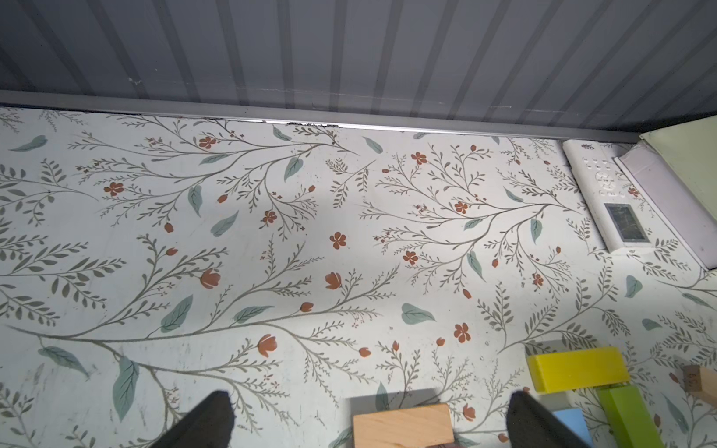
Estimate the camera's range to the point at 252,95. 38.2 cm.
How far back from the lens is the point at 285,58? 34.7 cm.
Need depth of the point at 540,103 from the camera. 42.5 cm.
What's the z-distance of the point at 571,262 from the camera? 32.0 cm.
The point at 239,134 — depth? 33.8 cm.
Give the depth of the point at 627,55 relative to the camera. 37.4 cm.
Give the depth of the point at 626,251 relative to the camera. 32.7 cm.
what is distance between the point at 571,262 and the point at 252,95 42.2 cm.
